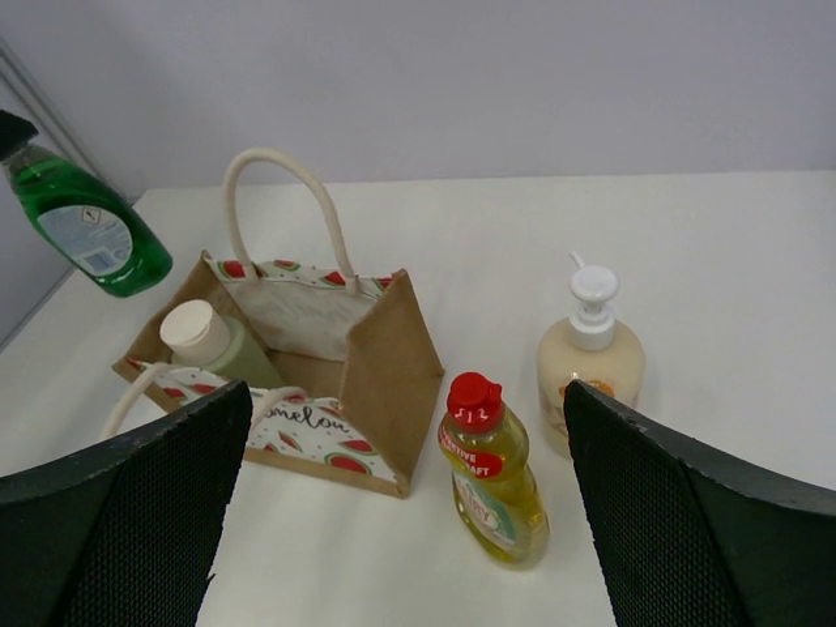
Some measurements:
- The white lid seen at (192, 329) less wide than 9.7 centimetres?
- Yes
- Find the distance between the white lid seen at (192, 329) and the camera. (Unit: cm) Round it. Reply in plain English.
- Around 42 centimetres.
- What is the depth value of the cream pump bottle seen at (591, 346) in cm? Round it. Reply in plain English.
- It's roughly 35 centimetres from the lens.
